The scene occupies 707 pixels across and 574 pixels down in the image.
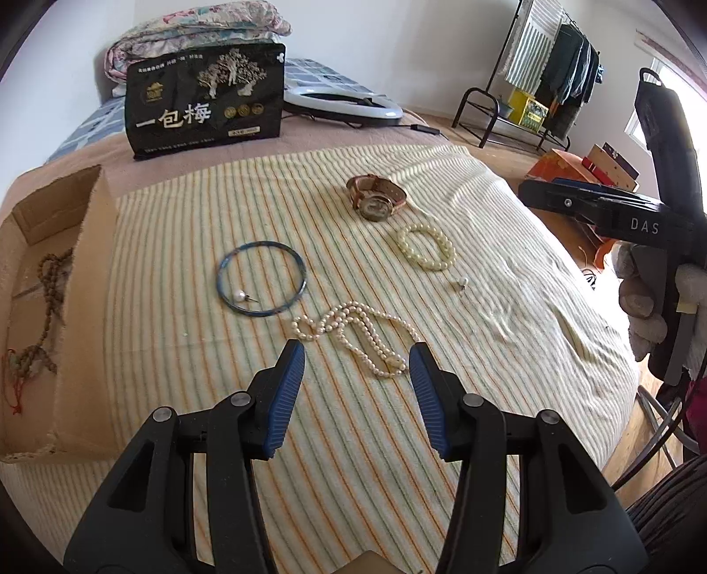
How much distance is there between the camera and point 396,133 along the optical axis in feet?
1.49

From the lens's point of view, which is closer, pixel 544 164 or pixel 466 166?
pixel 466 166

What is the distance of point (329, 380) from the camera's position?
16.3 centimetres

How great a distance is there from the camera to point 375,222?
0.27 meters

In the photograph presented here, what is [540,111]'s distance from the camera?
1507 millimetres

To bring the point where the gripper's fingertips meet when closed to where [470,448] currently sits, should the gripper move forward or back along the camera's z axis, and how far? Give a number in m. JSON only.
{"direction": "back", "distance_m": 0.074}

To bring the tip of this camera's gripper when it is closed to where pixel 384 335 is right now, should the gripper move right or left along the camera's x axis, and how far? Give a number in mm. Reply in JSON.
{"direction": "right", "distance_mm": 21}

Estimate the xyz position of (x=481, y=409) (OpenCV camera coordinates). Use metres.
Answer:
(0.038, 0.039, 0.068)

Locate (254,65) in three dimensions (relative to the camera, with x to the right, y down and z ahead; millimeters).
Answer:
(-139, -297, 274)

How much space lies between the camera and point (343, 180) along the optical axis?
30.5 centimetres

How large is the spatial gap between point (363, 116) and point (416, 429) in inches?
18.18

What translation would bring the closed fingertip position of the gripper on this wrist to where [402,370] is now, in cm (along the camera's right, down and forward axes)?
(3.3, 2.8, 4.6)

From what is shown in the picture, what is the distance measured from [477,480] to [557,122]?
278.9 centimetres

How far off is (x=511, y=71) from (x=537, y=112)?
0.51m

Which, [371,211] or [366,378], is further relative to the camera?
[371,211]

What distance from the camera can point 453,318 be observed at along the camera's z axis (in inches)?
8.50

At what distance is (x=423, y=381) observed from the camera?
91mm

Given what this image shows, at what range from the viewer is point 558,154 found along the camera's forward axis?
1.14m

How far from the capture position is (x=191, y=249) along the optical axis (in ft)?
0.66

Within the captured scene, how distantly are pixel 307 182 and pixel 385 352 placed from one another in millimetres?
201

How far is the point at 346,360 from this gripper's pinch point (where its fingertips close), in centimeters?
4.8

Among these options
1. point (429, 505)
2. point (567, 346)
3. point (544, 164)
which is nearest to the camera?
point (429, 505)

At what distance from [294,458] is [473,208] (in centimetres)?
34.4

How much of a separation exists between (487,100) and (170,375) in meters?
2.27

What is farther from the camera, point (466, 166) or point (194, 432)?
point (466, 166)

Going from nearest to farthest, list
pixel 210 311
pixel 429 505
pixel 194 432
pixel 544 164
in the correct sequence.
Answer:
1. pixel 194 432
2. pixel 429 505
3. pixel 210 311
4. pixel 544 164

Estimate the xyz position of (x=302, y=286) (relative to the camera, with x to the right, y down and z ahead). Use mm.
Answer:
(-39, 6, 201)
